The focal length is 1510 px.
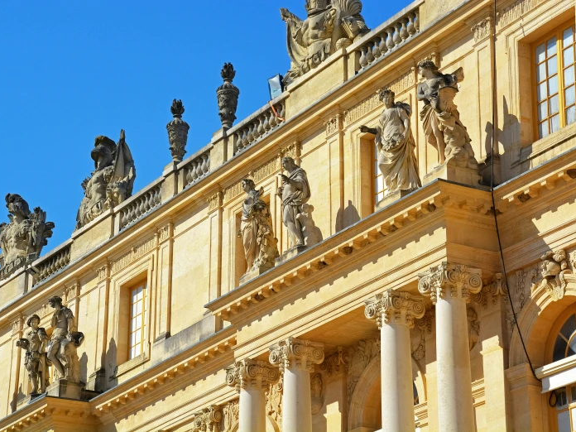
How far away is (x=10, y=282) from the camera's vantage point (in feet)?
134

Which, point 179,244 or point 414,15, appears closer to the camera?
point 414,15

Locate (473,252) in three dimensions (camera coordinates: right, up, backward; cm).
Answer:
(303, -60, -2466)

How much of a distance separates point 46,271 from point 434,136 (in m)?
16.7

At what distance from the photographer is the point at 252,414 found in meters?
28.3

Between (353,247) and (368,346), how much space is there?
2.38m

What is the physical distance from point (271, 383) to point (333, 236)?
12.8 ft

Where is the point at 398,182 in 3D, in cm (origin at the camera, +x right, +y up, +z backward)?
(187, 57, -2562)

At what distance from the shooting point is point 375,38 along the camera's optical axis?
29.1 meters

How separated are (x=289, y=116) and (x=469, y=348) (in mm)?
8235

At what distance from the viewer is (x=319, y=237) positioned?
28.1 m

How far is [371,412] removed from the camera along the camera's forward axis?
27557 millimetres

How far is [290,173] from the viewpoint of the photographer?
2836cm

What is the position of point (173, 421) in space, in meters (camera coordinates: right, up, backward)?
(-2.48, -4.44, -32.61)

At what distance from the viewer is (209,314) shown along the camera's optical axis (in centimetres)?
3212

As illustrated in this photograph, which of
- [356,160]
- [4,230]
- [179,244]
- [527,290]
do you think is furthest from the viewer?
[4,230]

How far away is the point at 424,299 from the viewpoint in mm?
25374

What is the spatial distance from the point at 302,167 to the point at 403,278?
5.83m

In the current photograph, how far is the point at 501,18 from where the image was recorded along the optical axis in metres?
26.2

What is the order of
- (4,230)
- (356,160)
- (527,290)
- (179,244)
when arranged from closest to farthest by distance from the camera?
(527,290) < (356,160) < (179,244) < (4,230)

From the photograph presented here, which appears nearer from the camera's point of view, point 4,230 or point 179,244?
point 179,244

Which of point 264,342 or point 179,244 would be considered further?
point 179,244

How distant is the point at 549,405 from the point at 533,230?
2.80m
